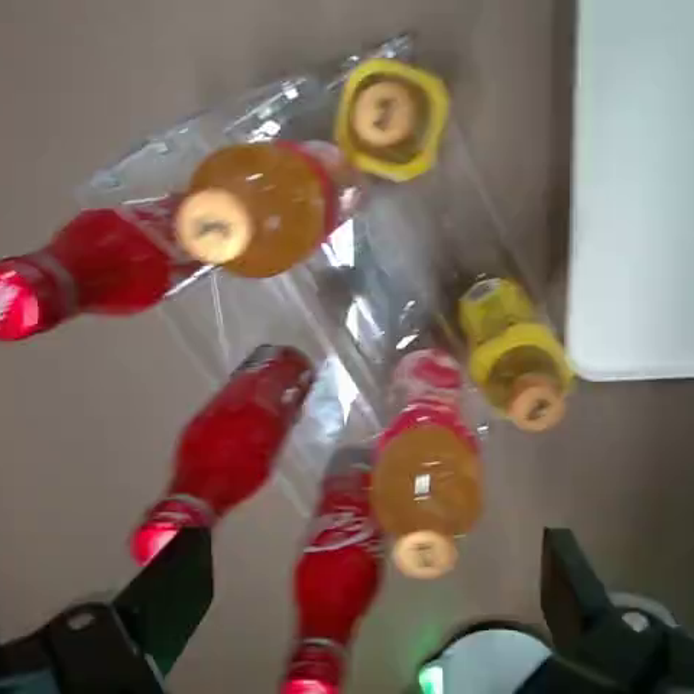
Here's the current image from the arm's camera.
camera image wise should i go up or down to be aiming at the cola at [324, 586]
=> down
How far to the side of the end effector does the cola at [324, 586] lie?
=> 4.0cm to the left
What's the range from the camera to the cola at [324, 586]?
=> 30.0cm
